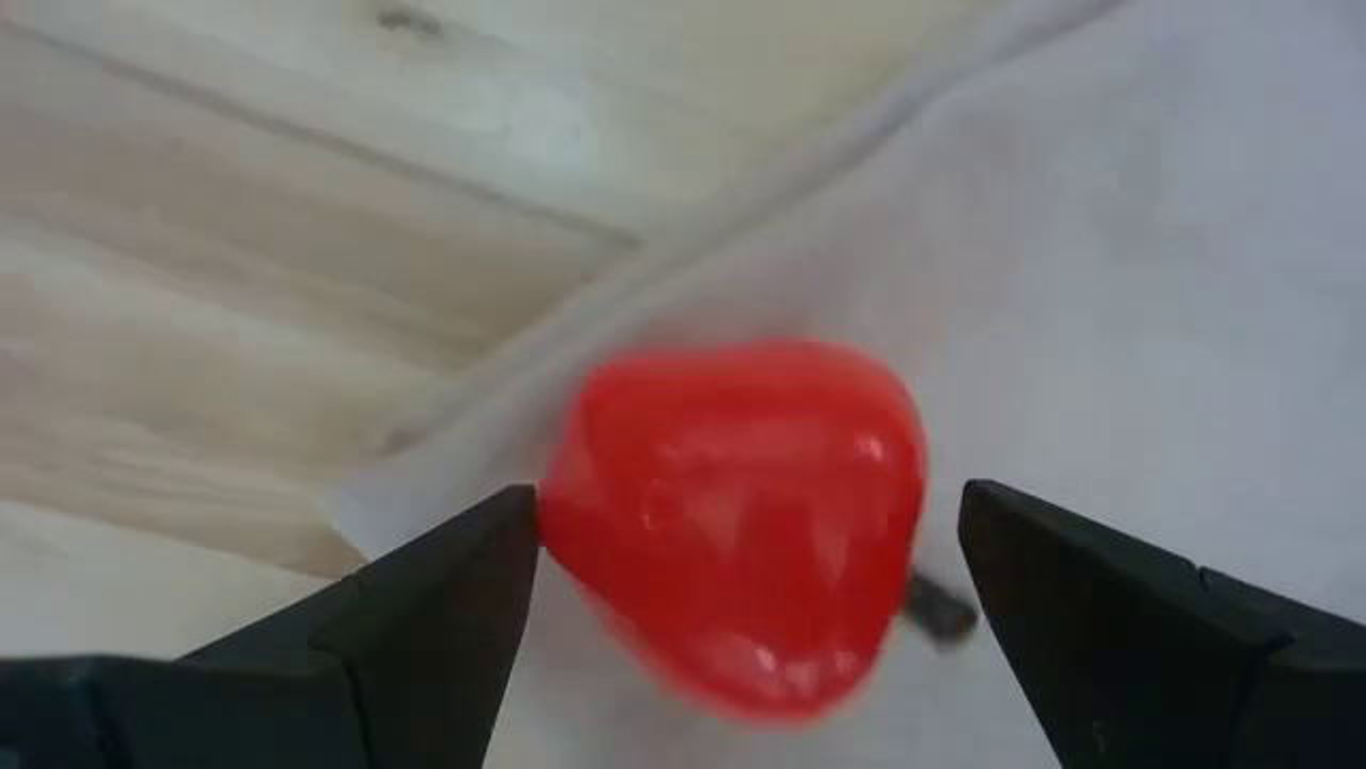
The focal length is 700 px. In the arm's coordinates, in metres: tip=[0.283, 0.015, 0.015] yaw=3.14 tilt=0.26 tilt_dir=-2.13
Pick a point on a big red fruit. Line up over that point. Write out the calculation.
Big red fruit: at (735, 520)
Where the gripper would land: (751, 504)
Gap right in the image ≈ -0.006 m
Gap up in the image ≈ 0.002 m
Image right, in the arm's axes = (cos(yaw), sin(yaw)) = (cos(3.14), sin(3.14)) = (-1.000, 0.002)
Image up, in the arm's axes = (-sin(yaw), cos(yaw)) = (-0.002, -1.000)
Move = gap right · image right + gap up · image up = -0.006 · (-1.000, 0.002) + 0.002 · (-0.002, -1.000) = (0.006, -0.002) m
New position = tip + move = (0.283, 0.015) + (0.006, -0.002) = (0.289, 0.013) m
Distance to move = √(0.006² + (-0.002)²) = 0.006 m
Already lined up (within 0.02 m)? 0.006 < 0.02, so yes
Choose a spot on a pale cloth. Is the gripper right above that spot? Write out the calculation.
Pale cloth: at (1155, 255)
Where the gripper would land: (751, 504)
Gap right in the image ≈ 0.091 m
Gap up in the image ≈ 0.041 m
Image right, in the arm's axes = (cos(yaw), sin(yaw)) = (cos(3.14), sin(3.14)) = (-1.000, 0.002)
Image up, in the arm's axes = (-sin(yaw), cos(yaw)) = (-0.002, -1.000)
Move = gap right · image right + gap up · image up = 0.091 · (-1.000, 0.002) + 0.041 · (-0.002, -1.000) = (-0.091, -0.041) m
New position = tip + move = (0.283, 0.015) + (-0.091, -0.041) = (0.192, -0.026) m
Distance to move = √((-0.091)² + (-0.041)²) = 0.100 m
Lined up (within 0.02 m)? 0.100 ≥ 0.02, so no
